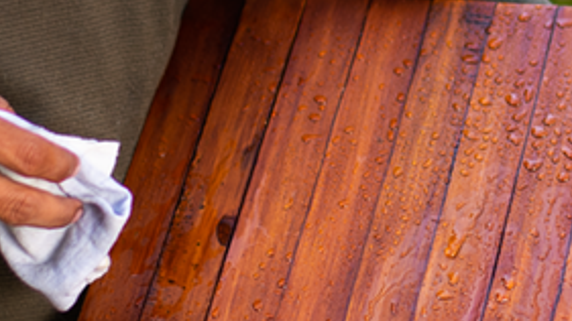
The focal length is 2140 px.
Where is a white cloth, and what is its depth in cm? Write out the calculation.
Position in the image: (74, 240)
Edges: (51, 303), (84, 141)
Size in the image = √((84 - 51)² + (303 - 141)²) = 165 px
Physical size ≈ 7.3 cm
Distance from the camera = focal length × physical size / size in the image = 2140 × 7.3 / 165 = 94.7 cm
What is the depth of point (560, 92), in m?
1.02
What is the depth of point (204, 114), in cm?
105.0
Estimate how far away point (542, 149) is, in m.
1.01
